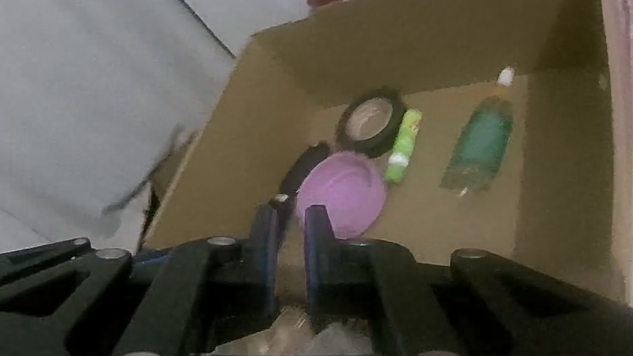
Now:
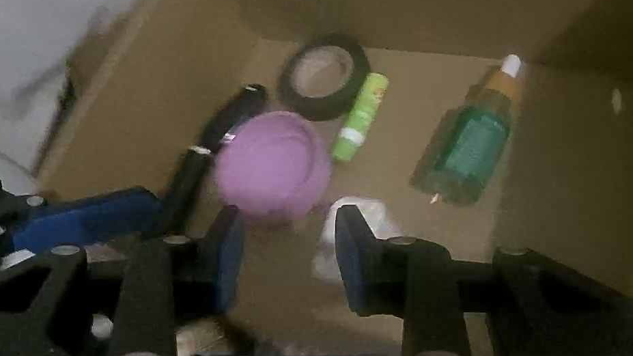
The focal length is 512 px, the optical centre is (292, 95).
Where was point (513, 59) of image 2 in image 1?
[507, 71]
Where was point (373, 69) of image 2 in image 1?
[409, 107]
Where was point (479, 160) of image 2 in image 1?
[493, 150]
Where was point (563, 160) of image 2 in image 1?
[566, 139]
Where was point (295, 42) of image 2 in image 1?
[347, 102]
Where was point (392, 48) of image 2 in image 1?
[423, 90]
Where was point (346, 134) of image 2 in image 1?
[393, 160]
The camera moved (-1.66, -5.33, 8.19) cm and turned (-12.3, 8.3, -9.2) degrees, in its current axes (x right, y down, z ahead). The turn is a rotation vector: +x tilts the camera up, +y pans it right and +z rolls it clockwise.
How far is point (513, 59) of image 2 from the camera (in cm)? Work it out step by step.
Same point in image 1: (507, 71)
Lens distortion: too large to triangulate
Estimated depth ~ 30.0 cm
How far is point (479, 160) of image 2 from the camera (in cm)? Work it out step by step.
Same point in image 1: (493, 150)
Lens distortion: too large to triangulate
Estimated depth ~ 26.7 cm
